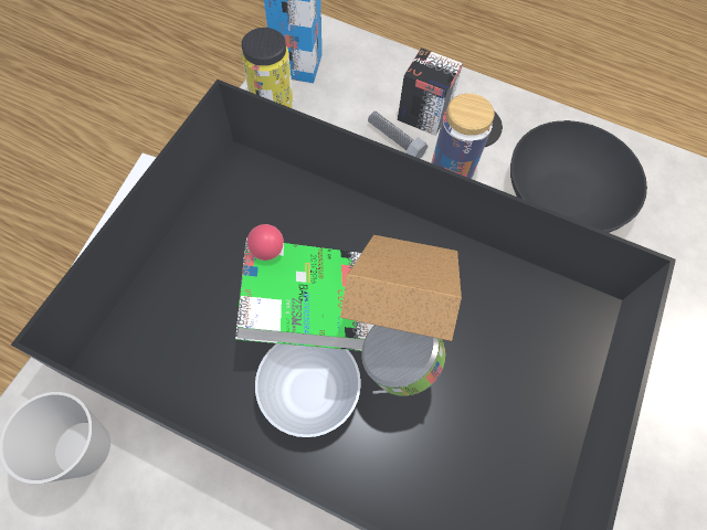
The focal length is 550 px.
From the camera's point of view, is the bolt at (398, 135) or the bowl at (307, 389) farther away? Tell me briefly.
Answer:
That's the bolt.
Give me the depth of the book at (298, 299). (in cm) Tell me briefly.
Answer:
It's 63.7 centimetres away.
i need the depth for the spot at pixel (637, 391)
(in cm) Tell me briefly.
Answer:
Roughly 56.4 centimetres.
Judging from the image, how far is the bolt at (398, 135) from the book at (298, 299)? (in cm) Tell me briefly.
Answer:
Straight line: 31.8 centimetres.
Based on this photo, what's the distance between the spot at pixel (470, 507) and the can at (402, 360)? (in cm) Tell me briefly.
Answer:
I get 19.6 centimetres.
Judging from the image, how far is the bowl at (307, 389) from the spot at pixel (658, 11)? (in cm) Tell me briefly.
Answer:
It comes to 245.0 centimetres.
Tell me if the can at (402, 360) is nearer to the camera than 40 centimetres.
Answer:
No.
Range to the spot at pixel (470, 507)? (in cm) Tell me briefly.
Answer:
Somewhere near 61.7 centimetres.
